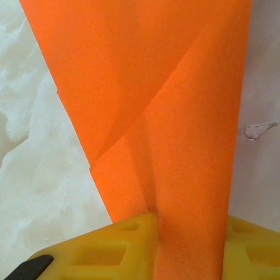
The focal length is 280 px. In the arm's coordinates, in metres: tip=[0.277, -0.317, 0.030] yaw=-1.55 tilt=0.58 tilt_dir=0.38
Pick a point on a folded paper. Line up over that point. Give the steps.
Folded paper: pixel (153, 58)
Where the gripper would land: (185, 228)
Offset right in the image ≈ -0.016 m
Offset up in the image ≈ 0.062 m
Image right, in the arm's axes = (cos(yaw), sin(yaw)) = (cos(-1.55), sin(-1.55)) = (0.021, -1.000)
Image up, in the arm's axes = (-sin(yaw), cos(yaw)) = (1.000, 0.021)
Move = offset right × image right + offset up × image up = -0.016 × (0.021, -1.000) + 0.062 × (1.000, 0.021) = (0.062, 0.017) m
New position = tip + move = (0.277, -0.317) + (0.062, 0.017) = (0.339, -0.300) m
Distance to move = √(0.062² + 0.017²) = 0.064 m
Lined up to begin with (within 0.02 m)? 0.064 ≥ 0.02, so no
